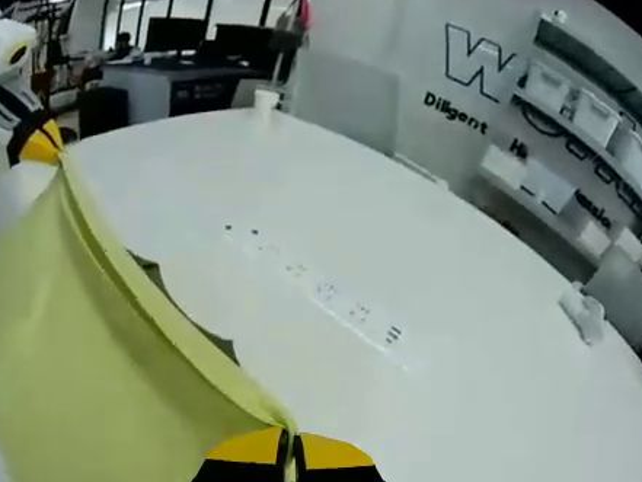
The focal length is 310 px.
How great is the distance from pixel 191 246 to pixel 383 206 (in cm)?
34.8

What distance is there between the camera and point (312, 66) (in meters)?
0.977

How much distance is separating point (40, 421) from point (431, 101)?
2574mm

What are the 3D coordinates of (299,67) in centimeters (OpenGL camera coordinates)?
(-5.7, 61.1, -95.6)

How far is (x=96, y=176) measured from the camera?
1.285 ft

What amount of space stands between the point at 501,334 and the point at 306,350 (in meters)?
0.285

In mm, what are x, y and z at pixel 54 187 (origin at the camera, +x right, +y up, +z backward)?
(-269, 71, -228)

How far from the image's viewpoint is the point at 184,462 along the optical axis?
0.136m

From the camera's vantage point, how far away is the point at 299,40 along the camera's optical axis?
2068 millimetres

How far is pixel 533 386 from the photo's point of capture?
0.298 metres

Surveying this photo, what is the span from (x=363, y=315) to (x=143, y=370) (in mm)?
216

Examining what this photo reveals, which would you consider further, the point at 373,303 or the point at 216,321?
the point at 373,303

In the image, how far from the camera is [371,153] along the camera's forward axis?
818 mm

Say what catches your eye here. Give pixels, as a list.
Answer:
- dark template (220, 344)

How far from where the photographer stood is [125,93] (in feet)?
6.160

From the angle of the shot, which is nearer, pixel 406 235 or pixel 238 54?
pixel 406 235

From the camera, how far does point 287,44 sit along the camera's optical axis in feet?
6.817

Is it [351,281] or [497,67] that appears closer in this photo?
[351,281]
